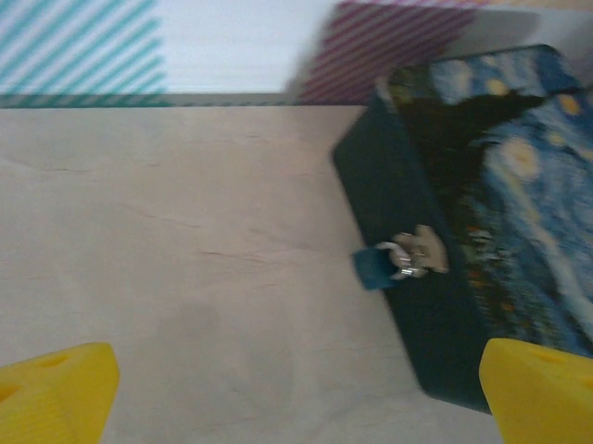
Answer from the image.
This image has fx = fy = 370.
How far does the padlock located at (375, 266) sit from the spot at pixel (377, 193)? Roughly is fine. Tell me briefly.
Approximately 4 centimeters.

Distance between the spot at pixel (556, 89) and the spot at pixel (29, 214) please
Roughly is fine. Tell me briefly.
Just about 29 centimeters.

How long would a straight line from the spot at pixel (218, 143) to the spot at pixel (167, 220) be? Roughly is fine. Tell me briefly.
About 6 centimeters, straight-line.

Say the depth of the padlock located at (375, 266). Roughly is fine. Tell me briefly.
21 centimeters or so.

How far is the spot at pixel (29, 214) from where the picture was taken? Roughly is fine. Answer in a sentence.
The spot at pixel (29, 214) sits about 18 centimeters away.

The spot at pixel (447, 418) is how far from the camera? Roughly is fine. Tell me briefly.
21 centimeters, roughly.

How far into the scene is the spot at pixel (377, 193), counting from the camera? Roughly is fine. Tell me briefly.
20 centimeters from the camera.

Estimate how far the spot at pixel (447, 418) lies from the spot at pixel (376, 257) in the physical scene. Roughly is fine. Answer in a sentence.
The distance is about 11 centimeters.

